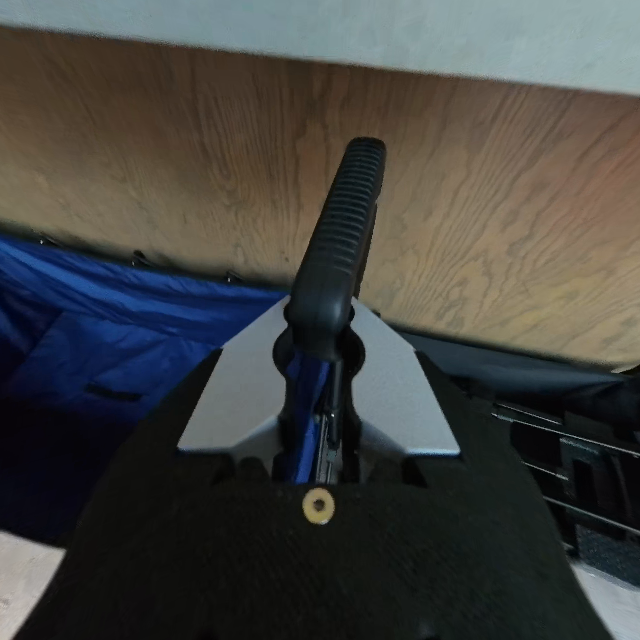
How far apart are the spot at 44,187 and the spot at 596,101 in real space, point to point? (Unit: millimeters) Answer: Around 936 mm
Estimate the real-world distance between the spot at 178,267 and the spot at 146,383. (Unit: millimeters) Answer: Around 400 mm
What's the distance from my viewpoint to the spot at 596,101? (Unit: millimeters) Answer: Around 292 mm
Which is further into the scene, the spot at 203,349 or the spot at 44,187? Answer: The spot at 203,349
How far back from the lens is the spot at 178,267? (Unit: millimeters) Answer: Around 726 mm
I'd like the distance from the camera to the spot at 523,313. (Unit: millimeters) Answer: Around 605 mm
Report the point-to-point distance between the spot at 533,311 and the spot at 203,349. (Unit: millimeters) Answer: Around 932 mm
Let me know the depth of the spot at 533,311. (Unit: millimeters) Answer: Around 592 mm
